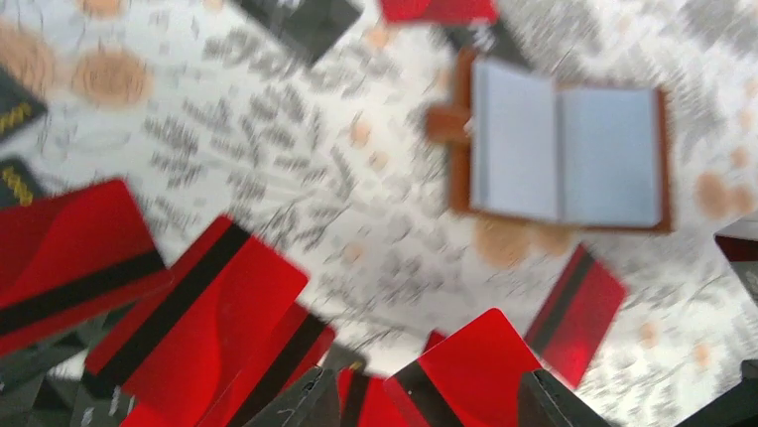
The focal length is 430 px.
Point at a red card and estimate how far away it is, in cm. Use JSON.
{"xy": [82, 263], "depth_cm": 18.2}
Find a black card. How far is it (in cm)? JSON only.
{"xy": [22, 108], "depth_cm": 18.3}
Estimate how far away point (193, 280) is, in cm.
19.8
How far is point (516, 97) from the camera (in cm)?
26.9
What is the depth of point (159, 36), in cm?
20.9
